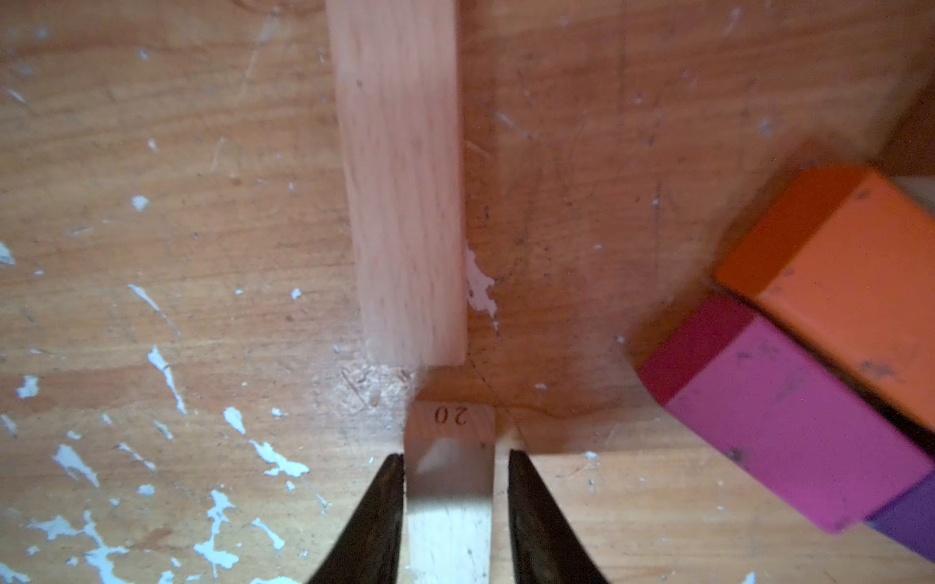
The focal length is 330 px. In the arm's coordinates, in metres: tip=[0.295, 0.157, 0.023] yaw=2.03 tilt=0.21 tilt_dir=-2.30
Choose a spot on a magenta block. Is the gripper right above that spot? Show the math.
Magenta block: at (732, 375)
Where the gripper would land: (460, 472)
Offset right in the image ≈ 0.064 m
Offset up in the image ≈ 0.034 m
Image right, in the arm's axes = (cos(yaw), sin(yaw)) = (cos(2.03), sin(2.03)) = (-0.443, 0.896)
Image up, in the arm's axes = (-sin(yaw), cos(yaw)) = (-0.896, -0.443)
Move = offset right · image right + offset up · image up = 0.064 · (-0.443, 0.896) + 0.034 · (-0.896, -0.443) = (-0.059, 0.042) m
Target = tip + move = (0.295, 0.157) + (-0.059, 0.042) = (0.236, 0.199) m
Distance to move = √((-0.059)² + 0.042²) = 0.072 m
Lined up (within 0.02 m)? 0.072 ≥ 0.02, so no
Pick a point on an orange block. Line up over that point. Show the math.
Orange block: at (832, 262)
Where the gripper would land: (460, 472)
Offset right in the image ≈ 0.078 m
Offset up in the image ≈ 0.060 m
Image right, in the arm's axes = (cos(yaw), sin(yaw)) = (cos(2.03), sin(2.03)) = (-0.443, 0.896)
Image up, in the arm's axes = (-sin(yaw), cos(yaw)) = (-0.896, -0.443)
Move = offset right · image right + offset up · image up = 0.078 · (-0.443, 0.896) + 0.060 · (-0.896, -0.443) = (-0.088, 0.043) m
Target = tip + move = (0.295, 0.157) + (-0.088, 0.043) = (0.207, 0.200) m
Distance to move = √((-0.088)² + 0.043²) = 0.098 m
Lined up already (within 0.02 m)? 0.098 ≥ 0.02, so no
